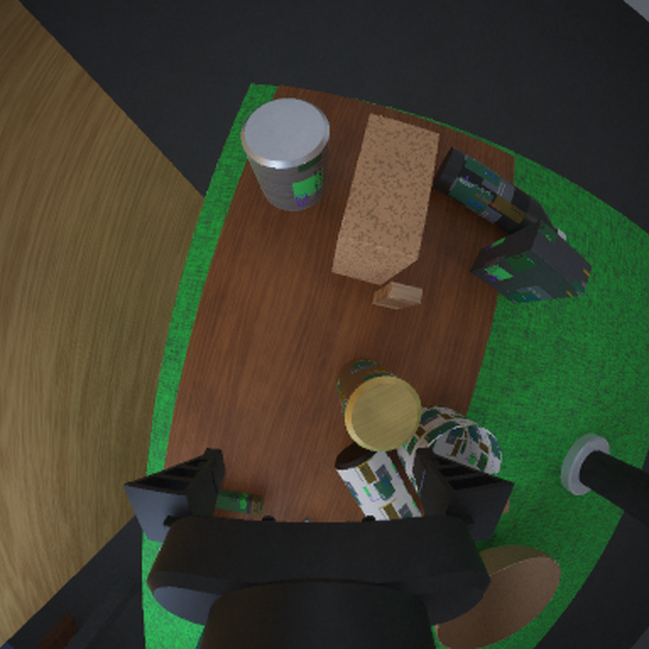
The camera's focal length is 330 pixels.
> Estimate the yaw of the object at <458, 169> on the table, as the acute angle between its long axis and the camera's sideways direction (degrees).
26
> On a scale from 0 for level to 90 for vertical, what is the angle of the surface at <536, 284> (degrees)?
90
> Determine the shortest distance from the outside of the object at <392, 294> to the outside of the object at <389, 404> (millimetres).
57
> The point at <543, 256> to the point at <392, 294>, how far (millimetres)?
132
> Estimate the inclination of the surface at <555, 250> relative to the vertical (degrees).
90
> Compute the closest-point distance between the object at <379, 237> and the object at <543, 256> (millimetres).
97
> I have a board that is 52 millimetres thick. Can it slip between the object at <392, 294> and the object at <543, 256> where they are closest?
Yep
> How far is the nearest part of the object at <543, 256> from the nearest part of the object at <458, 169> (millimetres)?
29
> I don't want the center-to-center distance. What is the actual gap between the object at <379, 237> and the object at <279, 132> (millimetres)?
28
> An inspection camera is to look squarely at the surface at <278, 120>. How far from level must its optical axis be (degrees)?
90
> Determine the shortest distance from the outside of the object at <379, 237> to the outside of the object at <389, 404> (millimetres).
78
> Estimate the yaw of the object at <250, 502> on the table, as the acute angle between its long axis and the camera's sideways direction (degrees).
5
